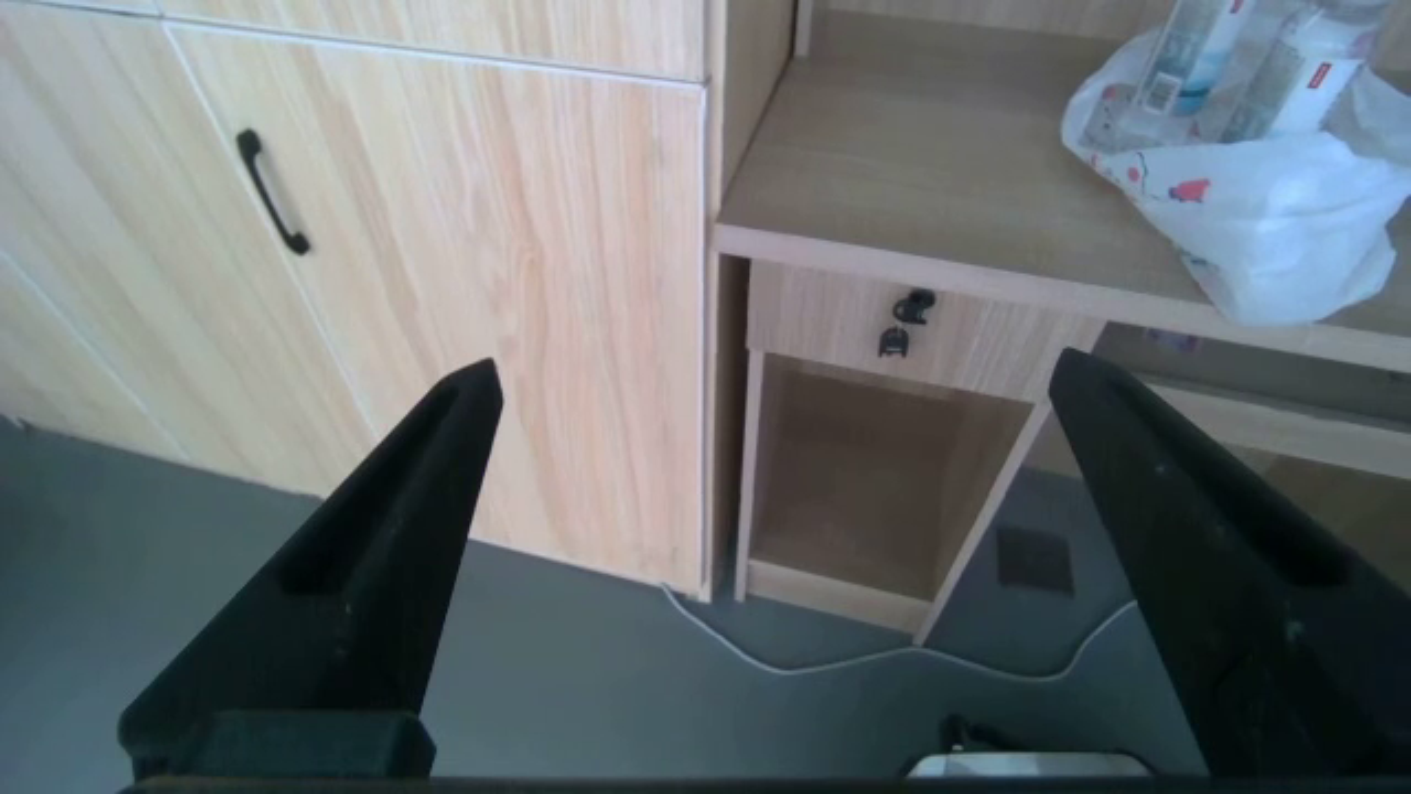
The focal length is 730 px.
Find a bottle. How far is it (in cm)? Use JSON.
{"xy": [1326, 43], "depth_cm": 44.0}
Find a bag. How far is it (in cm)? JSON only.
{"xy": [1271, 208], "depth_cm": 44.6}
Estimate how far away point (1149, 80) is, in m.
0.578
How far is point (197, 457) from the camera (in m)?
1.018
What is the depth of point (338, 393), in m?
0.812
